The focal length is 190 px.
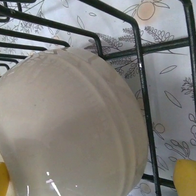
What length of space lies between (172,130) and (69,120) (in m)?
0.08

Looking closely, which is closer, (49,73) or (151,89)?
(49,73)

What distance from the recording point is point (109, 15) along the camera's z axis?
0.13 metres

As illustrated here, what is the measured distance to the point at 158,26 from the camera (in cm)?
11.5

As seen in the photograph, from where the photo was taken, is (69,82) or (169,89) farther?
(169,89)

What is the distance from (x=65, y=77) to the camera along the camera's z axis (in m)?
0.09

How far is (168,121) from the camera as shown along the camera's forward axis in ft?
0.41

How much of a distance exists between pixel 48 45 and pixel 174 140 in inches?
5.48

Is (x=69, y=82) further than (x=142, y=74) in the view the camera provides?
No

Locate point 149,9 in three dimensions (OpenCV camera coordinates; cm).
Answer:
(3.1, -5.4, 11.5)

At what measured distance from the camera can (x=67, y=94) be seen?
0.270ft

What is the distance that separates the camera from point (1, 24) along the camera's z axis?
0.758ft

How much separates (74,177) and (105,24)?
0.346ft

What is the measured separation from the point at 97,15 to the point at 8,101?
9.3cm

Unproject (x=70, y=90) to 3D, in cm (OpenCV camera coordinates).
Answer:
(-1.2, -0.4, 8.3)

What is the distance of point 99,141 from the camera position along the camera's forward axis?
0.08 metres

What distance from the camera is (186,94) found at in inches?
4.49
